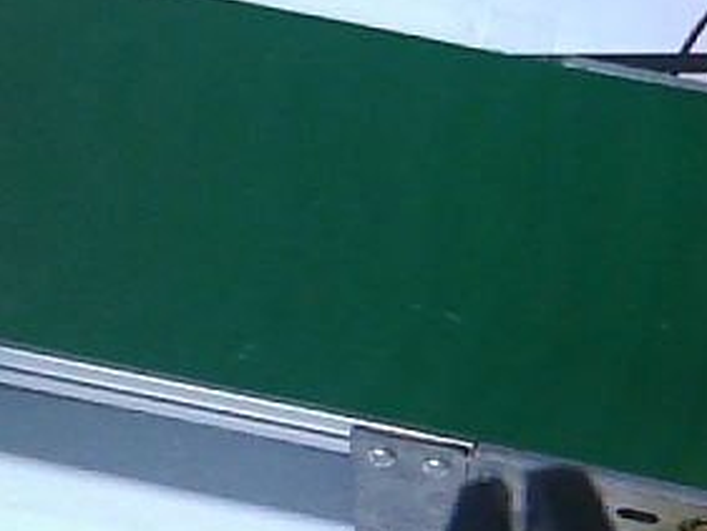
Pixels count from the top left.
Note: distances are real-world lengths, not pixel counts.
- range the spot at pixel (255, 338) to the spot at pixel (267, 524): 3 inches
- the spot at pixel (255, 338) range from camera: 14 inches
- the spot at pixel (267, 524) distance to camera: 16 inches
- estimated depth of the spot at pixel (600, 320): 14 inches
